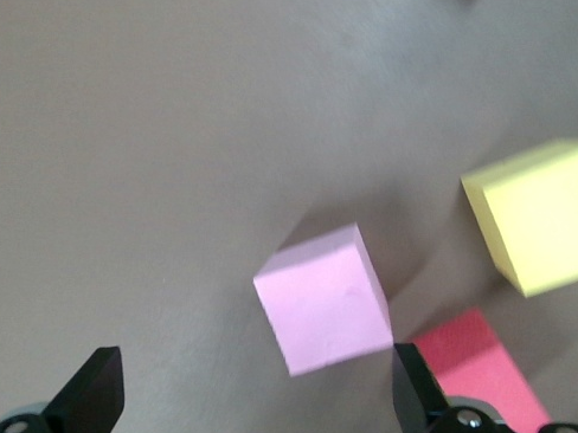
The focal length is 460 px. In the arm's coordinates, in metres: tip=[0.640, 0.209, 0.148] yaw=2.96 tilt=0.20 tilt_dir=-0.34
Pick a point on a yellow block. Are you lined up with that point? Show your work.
Yellow block: pixel (558, 221)
Going straight down, the gripper lands at: (301, 276)
Gap right in the image ≈ 0.133 m
Gap up in the image ≈ 0.033 m
Image right, in the arm's axes = (cos(yaw), sin(yaw)) = (cos(2.96), sin(2.96)) = (-0.984, 0.181)
Image up, in the arm's axes = (-sin(yaw), cos(yaw)) = (-0.181, -0.984)
Move = gap right × image right + gap up × image up = 0.133 × (-0.984, 0.181) + 0.033 × (-0.181, -0.984) = (-0.137, -0.008) m
Goal = tip + move = (0.640, 0.209) + (-0.137, -0.008) = (0.503, 0.201) m
Length of the move = √((-0.137)² + (-0.008)²) = 0.137 m
Lined up (within 0.02 m)? 0.137 ≥ 0.02, so no
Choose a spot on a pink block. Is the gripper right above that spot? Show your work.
Pink block: pixel (318, 289)
Going straight down, the gripper lands at: (301, 276)
Gap right in the image ≈ 0.009 m
Gap up in the image ≈ -0.007 m
Image right, in the arm's axes = (cos(yaw), sin(yaw)) = (cos(2.96), sin(2.96)) = (-0.984, 0.181)
Image up, in the arm's axes = (-sin(yaw), cos(yaw)) = (-0.181, -0.984)
Move = gap right × image right + gap up × image up = 0.009 × (-0.984, 0.181) + (-0.007) × (-0.181, -0.984) = (-0.008, 0.009) m
Goal = tip + move = (0.640, 0.209) + (-0.008, 0.009) = (0.632, 0.218) m
Length of the move = √((-0.008)² + 0.009²) = 0.012 m
Lined up (within 0.02 m)? 0.012 < 0.02, so yes
